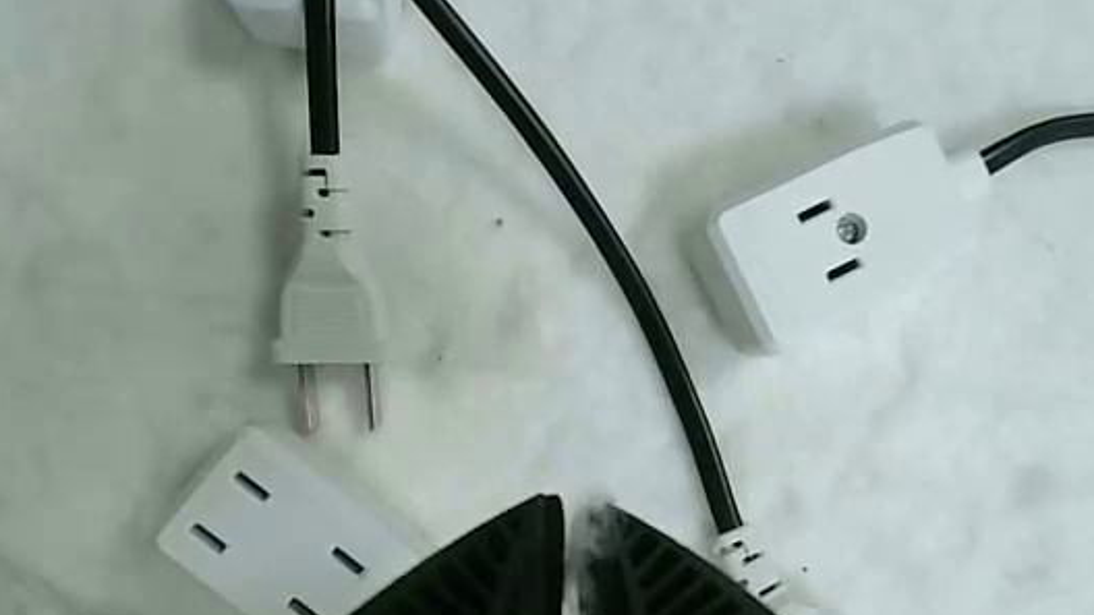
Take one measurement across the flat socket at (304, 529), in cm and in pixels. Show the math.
Physical size ≈ 2.9 cm
Edges: (240, 614), (342, 480)
Size in the image = sqrt((342 - 240)^2 + (614 - 480)^2) = 168 px
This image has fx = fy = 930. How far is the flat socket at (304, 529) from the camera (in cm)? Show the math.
Distance = focal length * physical size / size in the image = 930 * 2.9 / 168 = 16.1 cm
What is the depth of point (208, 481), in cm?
16.6
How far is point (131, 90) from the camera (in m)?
0.185
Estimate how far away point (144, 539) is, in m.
0.185
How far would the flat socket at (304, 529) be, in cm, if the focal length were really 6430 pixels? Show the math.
Distance = focal length * physical size / size in the image = 6430 * 2.9 / 168 = 111.0 cm
